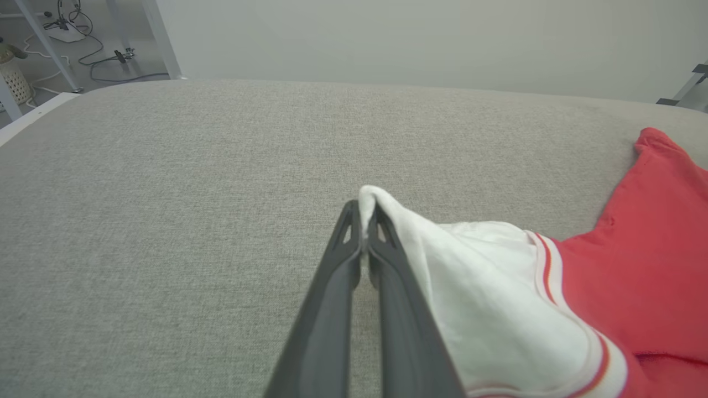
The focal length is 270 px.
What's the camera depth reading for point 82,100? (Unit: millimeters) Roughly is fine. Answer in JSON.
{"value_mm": 313}
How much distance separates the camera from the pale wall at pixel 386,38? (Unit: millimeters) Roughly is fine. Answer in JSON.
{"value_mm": 533}
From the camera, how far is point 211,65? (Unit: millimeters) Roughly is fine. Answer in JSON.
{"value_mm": 574}
